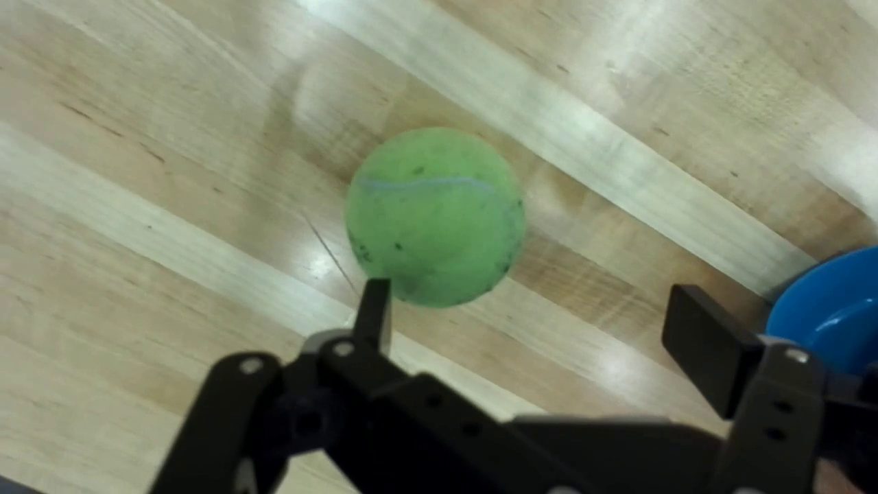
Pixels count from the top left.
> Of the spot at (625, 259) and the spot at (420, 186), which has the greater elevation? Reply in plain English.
The one that's higher is the spot at (420, 186).
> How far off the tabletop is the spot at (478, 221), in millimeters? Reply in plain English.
The spot at (478, 221) is 54mm above the tabletop.
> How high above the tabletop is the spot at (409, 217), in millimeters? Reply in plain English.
Measured up from the tabletop, the spot at (409, 217) is at 56mm.
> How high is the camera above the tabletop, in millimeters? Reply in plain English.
The camera is 209mm above the tabletop.
